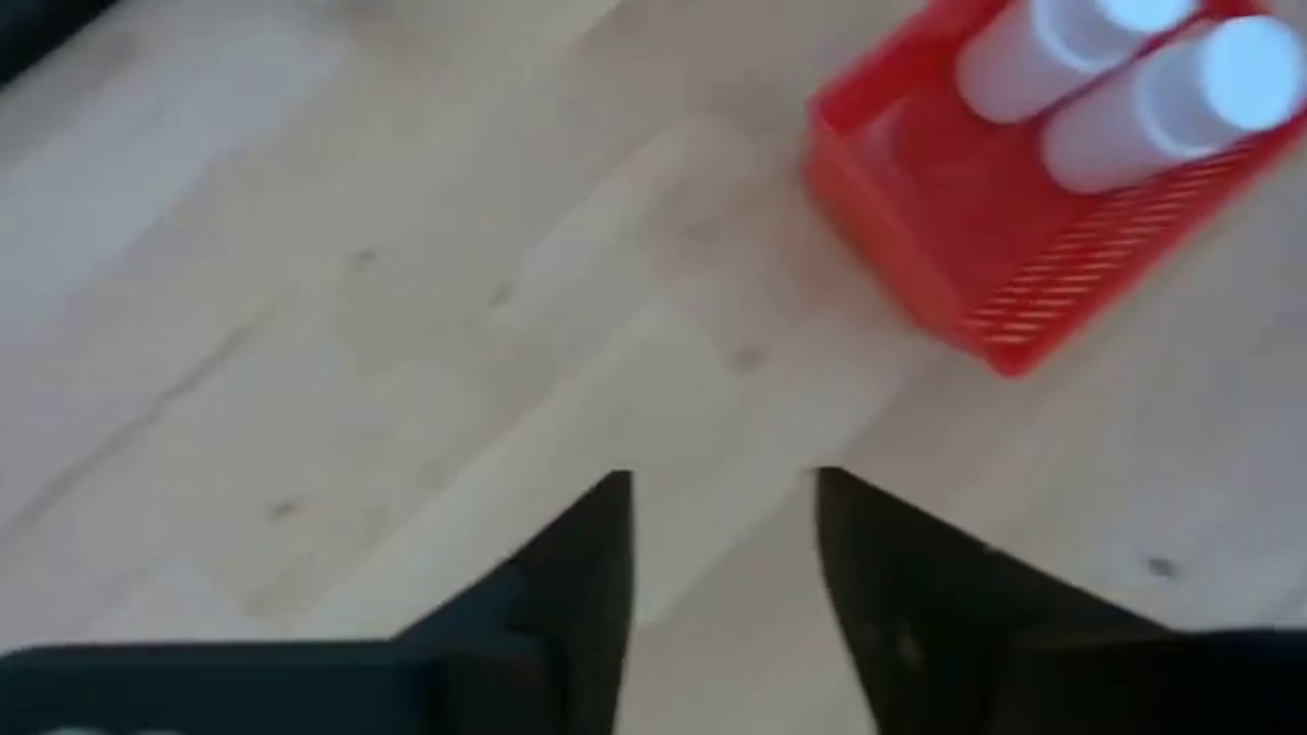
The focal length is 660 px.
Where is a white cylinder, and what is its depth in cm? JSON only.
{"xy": [1209, 92], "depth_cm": 20.5}
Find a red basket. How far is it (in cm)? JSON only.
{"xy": [1001, 254], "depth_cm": 27.3}
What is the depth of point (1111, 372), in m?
0.280
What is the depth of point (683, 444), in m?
0.260
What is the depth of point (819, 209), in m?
0.266
